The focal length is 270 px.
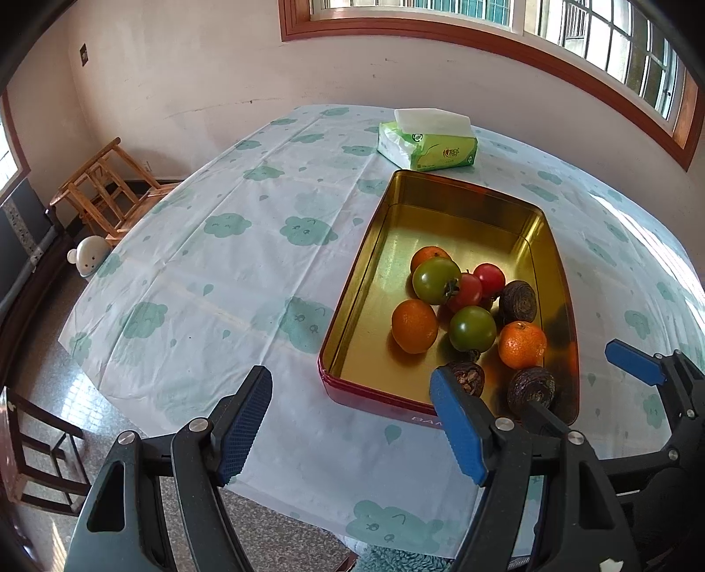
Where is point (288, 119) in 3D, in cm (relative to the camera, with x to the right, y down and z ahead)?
(-14.6, -42.0, 52.4)

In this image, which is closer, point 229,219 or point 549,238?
point 549,238

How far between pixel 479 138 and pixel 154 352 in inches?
25.81

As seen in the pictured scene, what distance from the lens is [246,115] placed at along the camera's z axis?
905mm

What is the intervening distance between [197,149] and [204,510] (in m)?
1.604

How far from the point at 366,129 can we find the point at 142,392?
0.553 meters

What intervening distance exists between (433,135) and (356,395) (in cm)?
34.9

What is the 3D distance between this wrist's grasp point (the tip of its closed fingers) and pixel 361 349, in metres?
0.074

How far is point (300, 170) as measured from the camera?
0.364 m

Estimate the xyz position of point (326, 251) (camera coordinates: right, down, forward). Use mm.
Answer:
(-24, -46, 264)

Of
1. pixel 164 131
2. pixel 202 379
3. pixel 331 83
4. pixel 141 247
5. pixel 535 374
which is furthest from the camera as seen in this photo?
pixel 164 131

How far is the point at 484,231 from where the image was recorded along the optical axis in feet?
0.919

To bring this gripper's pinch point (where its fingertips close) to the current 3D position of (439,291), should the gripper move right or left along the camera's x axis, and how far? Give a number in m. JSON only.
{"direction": "right", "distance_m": 0.062}

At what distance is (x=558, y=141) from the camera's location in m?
0.555

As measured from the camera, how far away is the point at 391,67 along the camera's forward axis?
61.0 centimetres

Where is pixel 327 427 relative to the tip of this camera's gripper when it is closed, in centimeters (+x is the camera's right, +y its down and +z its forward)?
(-1.6, 5.3, 4.0)

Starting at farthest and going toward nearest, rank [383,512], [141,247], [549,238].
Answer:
[141,247], [549,238], [383,512]

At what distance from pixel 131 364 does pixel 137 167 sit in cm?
125.5

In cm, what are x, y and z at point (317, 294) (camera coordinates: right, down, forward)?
(-2.9, -0.4, 23.4)

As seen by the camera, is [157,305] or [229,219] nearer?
[157,305]

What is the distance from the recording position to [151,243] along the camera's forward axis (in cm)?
28.8

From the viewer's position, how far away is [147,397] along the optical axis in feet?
0.576

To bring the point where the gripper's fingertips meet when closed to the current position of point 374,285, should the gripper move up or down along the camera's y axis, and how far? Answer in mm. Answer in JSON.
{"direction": "up", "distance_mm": 47}

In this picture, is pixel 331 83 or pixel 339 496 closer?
pixel 339 496

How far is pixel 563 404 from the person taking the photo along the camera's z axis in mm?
136

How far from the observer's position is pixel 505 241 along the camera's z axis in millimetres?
272

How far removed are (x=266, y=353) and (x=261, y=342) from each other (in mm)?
11
